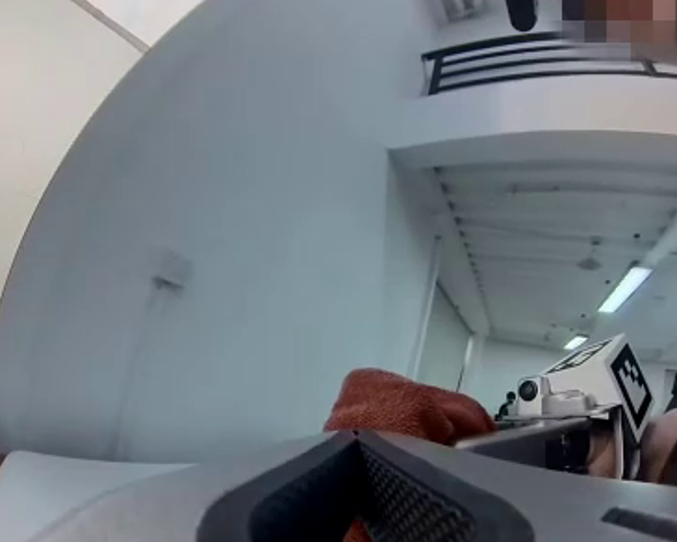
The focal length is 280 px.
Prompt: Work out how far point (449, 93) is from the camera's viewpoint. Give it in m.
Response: Depth: 1.538 metres.

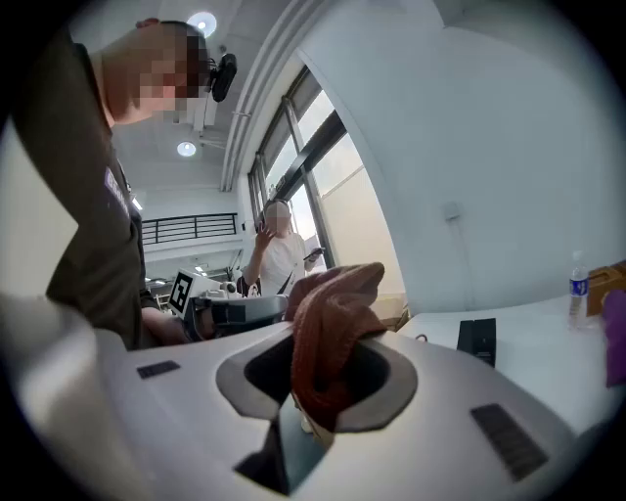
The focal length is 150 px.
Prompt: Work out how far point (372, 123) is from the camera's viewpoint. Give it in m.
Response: Depth: 0.809 metres.

